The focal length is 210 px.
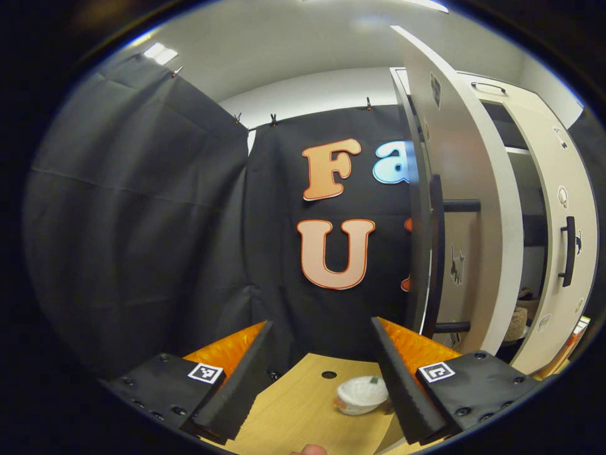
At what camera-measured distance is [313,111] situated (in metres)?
0.943

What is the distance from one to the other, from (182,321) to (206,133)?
792 millimetres

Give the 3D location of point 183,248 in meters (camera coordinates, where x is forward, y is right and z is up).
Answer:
(0.579, -0.396, -0.076)

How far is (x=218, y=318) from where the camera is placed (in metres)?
0.656

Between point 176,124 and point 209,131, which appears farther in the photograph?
point 209,131

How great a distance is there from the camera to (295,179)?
87.7 cm

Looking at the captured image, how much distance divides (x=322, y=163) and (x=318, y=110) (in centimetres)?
41.7

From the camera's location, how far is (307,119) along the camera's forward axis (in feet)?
3.066

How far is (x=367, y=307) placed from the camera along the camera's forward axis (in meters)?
0.703

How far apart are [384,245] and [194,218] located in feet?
2.279

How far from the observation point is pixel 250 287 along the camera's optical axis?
78.8cm

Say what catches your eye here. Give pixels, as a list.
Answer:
- brown shoe (518,316)
- wooden floor (297,411)

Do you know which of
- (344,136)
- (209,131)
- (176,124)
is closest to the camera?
(176,124)

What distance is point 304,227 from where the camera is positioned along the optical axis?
2.732 feet

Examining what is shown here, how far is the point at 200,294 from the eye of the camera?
2.018 ft

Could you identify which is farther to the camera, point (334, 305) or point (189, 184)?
point (334, 305)

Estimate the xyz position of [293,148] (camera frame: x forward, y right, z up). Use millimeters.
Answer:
(918, -51, 439)

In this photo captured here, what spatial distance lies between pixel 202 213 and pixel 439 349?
74.1cm
